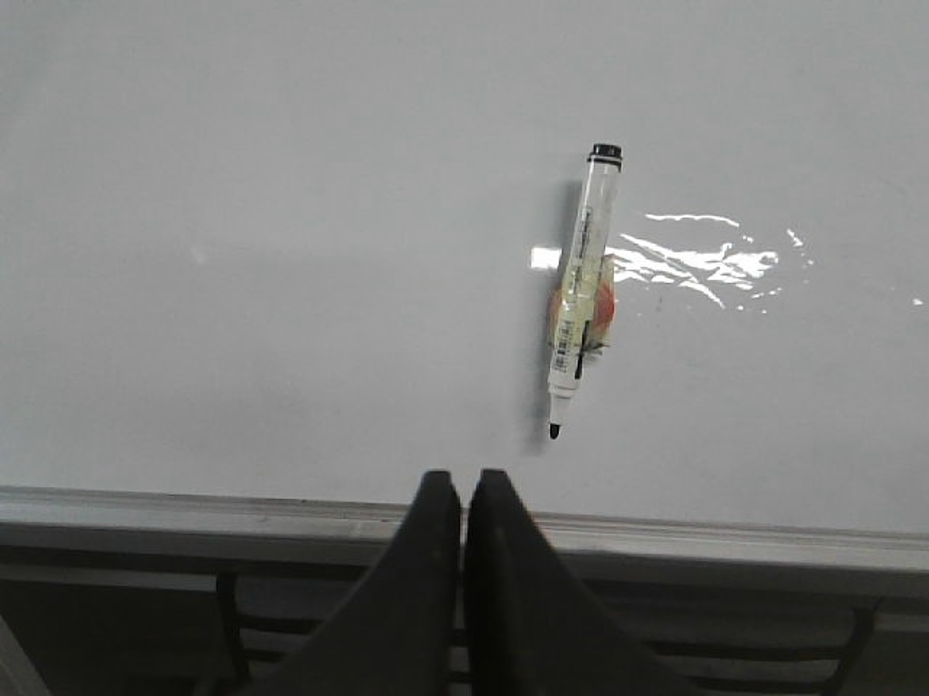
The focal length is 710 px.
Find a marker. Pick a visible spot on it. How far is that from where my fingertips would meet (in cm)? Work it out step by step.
Where the fingertips would meet: at (463, 522), depth ≈ 11.6 cm
Marker: at (604, 160), depth ≈ 32.2 cm
Forward = object depth - fingertip depth = 32.2 - 11.6 = 20.6 cm
Right of the fingertips ≈ 6.3 cm
Down from the fingertips ≈ -10.4 cm
Distance = √(forward² + right² + down²) = √(20.6² + 6.3² + (-10.4)²) = 23.9 cm
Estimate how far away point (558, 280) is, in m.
0.346
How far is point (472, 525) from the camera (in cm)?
9.7
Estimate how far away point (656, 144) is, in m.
0.343
